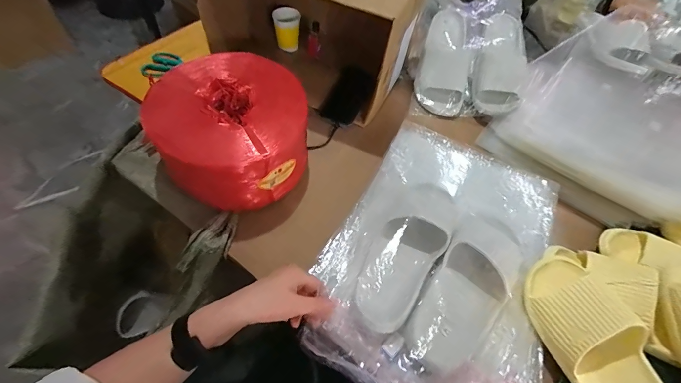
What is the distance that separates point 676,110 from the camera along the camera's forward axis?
0.710 meters

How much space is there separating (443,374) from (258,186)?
382mm

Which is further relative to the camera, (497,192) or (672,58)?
(672,58)

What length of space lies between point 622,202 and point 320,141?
0.591 m

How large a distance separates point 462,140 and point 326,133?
11.70 inches

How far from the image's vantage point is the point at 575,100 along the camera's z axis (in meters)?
0.728

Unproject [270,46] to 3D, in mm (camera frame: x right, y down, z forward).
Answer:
(-190, -394, 863)

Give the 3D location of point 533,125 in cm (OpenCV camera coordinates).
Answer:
(42.5, -14.6, 70.1)

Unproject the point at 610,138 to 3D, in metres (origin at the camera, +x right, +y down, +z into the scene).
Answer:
(0.565, -0.110, 0.670)

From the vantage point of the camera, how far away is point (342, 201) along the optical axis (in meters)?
0.562

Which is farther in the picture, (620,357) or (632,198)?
(632,198)

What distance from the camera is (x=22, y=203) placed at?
1.296m

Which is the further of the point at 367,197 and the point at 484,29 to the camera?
the point at 484,29

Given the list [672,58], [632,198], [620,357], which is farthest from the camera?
[672,58]

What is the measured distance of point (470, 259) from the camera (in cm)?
46.4

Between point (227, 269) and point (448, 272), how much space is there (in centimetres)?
34.6

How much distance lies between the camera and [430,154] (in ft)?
2.101

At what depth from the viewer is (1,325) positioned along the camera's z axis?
1.222 meters

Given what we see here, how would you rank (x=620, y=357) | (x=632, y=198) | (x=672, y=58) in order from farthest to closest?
(x=672, y=58) > (x=632, y=198) > (x=620, y=357)

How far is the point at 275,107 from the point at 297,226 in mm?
203

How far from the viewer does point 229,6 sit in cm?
70.5

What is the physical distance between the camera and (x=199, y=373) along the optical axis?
40.7 cm

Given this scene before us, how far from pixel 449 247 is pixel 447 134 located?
31.5 centimetres
